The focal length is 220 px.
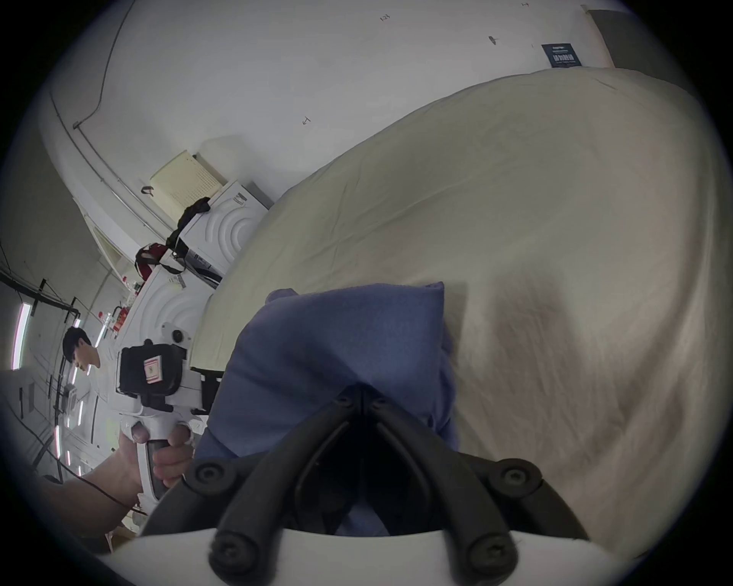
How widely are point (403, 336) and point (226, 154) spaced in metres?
1.690

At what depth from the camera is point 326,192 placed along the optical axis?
500mm

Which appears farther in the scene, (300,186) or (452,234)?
(300,186)

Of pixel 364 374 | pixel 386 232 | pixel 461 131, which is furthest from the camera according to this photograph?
pixel 461 131

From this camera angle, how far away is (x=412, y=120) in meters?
0.541

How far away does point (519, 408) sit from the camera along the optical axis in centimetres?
7.6

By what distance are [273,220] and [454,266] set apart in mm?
816

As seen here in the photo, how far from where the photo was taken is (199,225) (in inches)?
35.75

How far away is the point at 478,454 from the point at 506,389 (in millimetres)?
34

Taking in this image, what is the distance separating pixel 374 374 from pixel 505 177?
0.668 ft

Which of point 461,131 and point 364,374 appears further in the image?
point 461,131

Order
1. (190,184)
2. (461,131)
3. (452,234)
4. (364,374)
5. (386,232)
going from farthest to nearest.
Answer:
(190,184)
(461,131)
(386,232)
(452,234)
(364,374)

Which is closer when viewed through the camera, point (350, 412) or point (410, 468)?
point (410, 468)

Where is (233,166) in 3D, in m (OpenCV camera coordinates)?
(-0.931, -0.890, 1.163)

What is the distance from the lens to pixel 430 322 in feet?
0.345

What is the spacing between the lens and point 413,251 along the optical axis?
0.593ft

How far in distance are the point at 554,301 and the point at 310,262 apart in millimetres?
283

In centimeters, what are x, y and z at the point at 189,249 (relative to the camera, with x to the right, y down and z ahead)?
(-92.4, -22.9, 87.3)

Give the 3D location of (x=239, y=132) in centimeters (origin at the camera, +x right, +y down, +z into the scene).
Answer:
(-78.2, -98.8, 93.8)

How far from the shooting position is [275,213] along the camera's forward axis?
2.852 feet

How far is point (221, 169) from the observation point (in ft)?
3.892

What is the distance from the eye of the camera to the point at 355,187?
1.261 feet

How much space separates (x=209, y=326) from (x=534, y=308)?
2.520 feet
